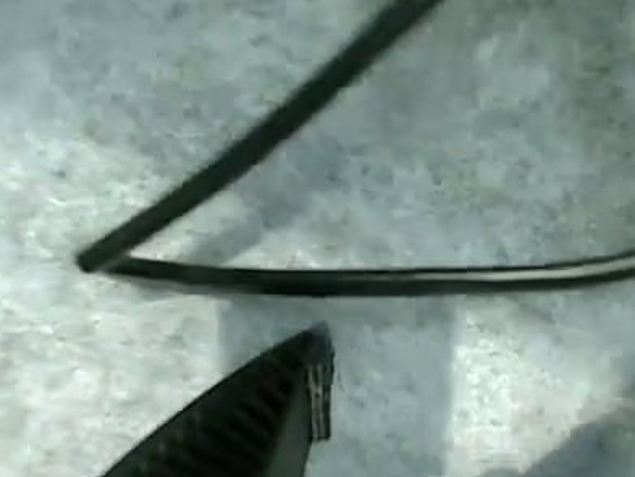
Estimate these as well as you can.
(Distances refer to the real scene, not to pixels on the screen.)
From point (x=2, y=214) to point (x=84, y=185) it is 1.3 centimeters.
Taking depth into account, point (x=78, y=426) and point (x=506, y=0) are 9.3 centimeters apart.
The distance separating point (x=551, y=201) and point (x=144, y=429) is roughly 7.4 centimeters.
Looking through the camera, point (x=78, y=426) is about 11.7 centimeters away.
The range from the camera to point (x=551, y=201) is 11.3 centimeters.
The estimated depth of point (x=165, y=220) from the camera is 9.4 centimeters.
